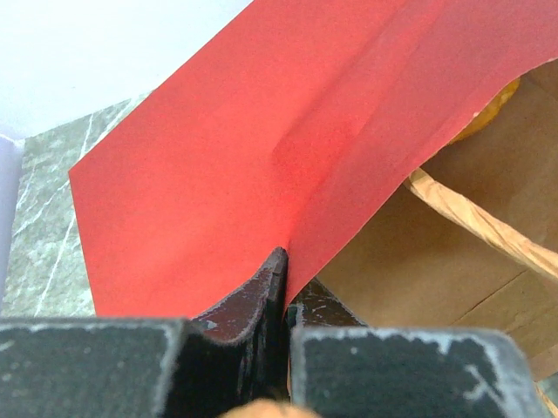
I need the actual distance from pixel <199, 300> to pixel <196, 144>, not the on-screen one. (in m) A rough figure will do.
It's about 0.10 metres.
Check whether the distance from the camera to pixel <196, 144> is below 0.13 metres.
No
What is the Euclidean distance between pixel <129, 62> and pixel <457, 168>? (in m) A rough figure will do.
Best guess: 0.37 metres.
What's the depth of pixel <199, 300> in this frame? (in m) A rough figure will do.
Roughly 0.20 metres.
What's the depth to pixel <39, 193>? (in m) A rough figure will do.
0.48 metres, roughly.
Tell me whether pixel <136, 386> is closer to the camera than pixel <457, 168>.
Yes
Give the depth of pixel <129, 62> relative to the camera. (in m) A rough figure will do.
That's 0.43 metres.
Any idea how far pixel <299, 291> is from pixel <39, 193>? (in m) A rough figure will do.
Approximately 0.48 metres.
